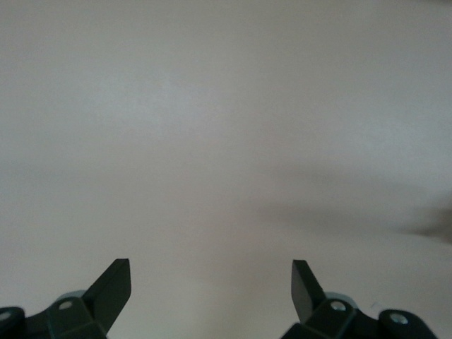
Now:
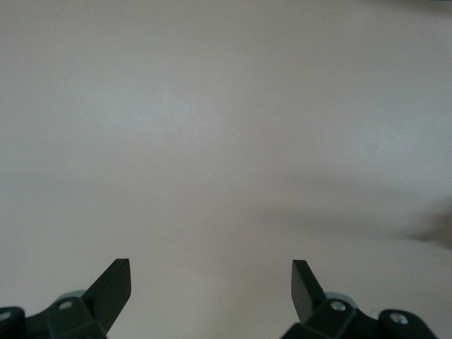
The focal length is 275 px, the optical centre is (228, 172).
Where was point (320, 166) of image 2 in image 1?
[324, 159]
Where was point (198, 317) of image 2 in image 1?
[198, 311]
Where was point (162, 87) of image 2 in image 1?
[162, 76]
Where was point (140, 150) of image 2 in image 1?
[139, 141]
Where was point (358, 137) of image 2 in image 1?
[363, 130]
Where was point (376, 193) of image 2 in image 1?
[380, 188]
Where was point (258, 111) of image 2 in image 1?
[261, 102]
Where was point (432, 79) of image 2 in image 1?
[441, 71]
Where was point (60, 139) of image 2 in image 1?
[56, 130]
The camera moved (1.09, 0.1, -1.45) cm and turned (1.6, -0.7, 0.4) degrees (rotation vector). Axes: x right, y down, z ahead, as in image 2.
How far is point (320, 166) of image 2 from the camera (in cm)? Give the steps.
Match in image 1: (324, 159)
Lens distortion: small
Without the rotation = (324, 159) rotated by (-1.6, 0.7, -0.4) degrees = (328, 166)
Parallax in x = 328 - 320 = 8 px, too small to triangulate
Estimated depth ≈ 60.5 cm
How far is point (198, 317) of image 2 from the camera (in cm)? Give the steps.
Match in image 1: (198, 311)
Lens distortion: small
Without the rotation = (198, 311) rotated by (-1.6, 0.7, -0.4) degrees = (202, 321)
Parallax in x = 202 - 198 = 4 px, too small to triangulate
Estimated depth ≈ 66.3 cm
